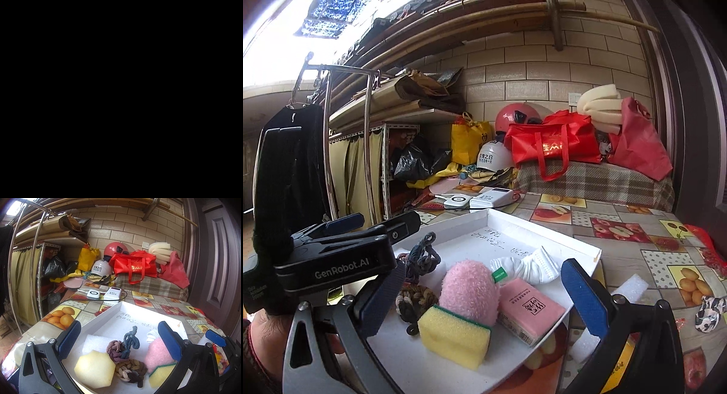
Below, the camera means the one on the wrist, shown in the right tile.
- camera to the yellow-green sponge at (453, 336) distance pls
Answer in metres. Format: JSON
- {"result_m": 0.114}
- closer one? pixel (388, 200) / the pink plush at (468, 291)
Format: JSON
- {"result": "pink plush at (468, 291)"}
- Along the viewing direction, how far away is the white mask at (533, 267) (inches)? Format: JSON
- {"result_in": 8.7}
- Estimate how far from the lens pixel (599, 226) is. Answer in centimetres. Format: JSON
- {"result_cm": 39.4}
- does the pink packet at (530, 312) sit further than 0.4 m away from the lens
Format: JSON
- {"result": false}
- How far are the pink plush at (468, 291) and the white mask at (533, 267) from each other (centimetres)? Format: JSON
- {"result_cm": 10.9}
